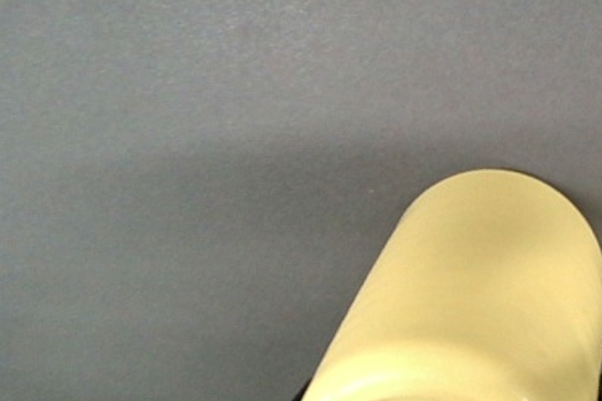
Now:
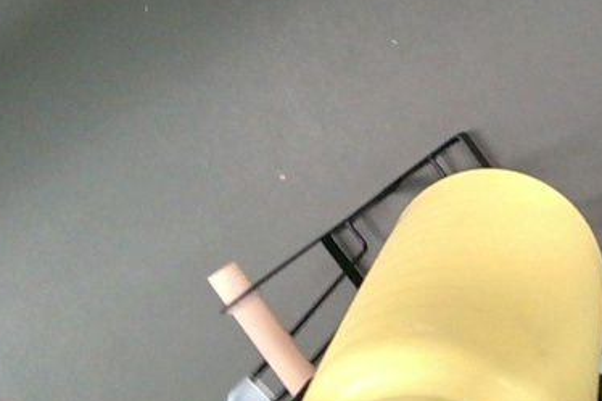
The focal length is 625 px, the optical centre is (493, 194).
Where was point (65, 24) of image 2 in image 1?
out of view
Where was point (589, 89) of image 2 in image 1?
out of view
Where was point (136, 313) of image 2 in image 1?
out of view
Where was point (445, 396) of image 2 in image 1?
moved
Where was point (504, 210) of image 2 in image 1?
moved
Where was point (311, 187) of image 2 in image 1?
out of view
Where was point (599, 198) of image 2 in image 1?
out of view
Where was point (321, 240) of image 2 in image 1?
out of view
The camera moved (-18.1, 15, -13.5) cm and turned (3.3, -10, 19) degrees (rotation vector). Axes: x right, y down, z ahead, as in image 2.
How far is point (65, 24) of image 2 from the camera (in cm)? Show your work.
Same point in image 1: out of view, so can't triangulate
Estimated depth ≈ 45.0 cm
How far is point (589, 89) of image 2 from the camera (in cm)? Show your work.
Same point in image 1: out of view, so can't triangulate
Estimated depth ≈ 37.9 cm
